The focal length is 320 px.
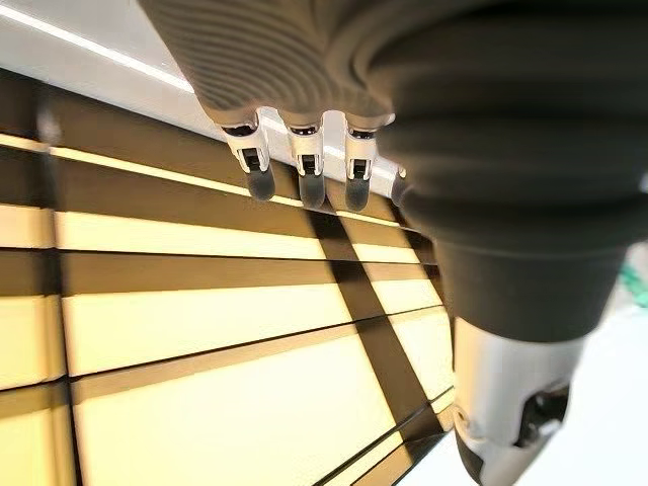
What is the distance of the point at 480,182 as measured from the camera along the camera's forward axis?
0.202 feet

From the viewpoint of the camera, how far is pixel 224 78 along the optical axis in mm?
89

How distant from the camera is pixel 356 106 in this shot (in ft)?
0.331

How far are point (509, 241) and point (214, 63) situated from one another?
0.085m

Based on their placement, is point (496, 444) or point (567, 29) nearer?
point (567, 29)

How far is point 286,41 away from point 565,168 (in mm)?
64

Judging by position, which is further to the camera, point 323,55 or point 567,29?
point 323,55

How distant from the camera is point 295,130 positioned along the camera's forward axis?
13.8 cm

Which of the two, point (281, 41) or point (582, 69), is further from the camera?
point (281, 41)

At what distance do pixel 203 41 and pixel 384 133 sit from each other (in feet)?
0.166

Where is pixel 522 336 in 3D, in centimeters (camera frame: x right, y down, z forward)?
(4.2, 1.6, 6.9)

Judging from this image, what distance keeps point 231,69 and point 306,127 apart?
5.2 cm

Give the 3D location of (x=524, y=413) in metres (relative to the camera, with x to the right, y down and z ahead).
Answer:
(0.046, 0.036, 0.075)

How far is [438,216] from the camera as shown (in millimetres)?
68

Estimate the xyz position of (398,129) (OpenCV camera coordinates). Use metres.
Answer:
(0.014, -0.028, 0.068)

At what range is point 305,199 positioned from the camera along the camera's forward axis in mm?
199

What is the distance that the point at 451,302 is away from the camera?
0.258 feet

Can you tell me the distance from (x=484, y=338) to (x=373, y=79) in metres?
0.063

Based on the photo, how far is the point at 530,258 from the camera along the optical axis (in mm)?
62

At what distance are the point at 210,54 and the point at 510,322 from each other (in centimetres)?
9.7

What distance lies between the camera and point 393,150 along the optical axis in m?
0.071
